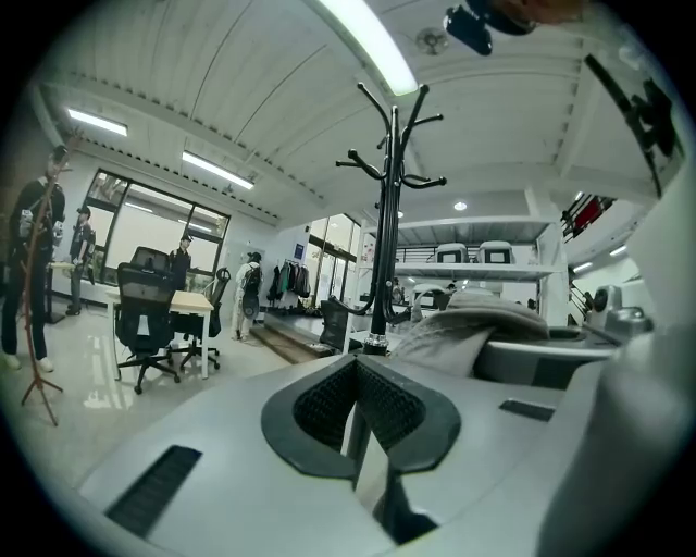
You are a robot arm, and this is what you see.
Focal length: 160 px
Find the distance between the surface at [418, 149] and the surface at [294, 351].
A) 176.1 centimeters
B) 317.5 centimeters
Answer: B) 317.5 centimeters
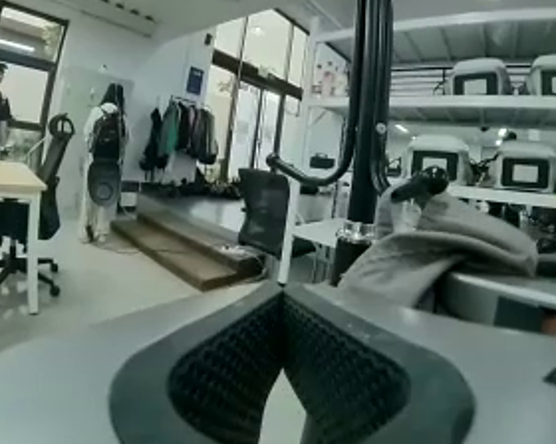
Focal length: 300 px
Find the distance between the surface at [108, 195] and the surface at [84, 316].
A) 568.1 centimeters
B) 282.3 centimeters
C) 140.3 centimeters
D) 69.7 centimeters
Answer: C) 140.3 centimeters
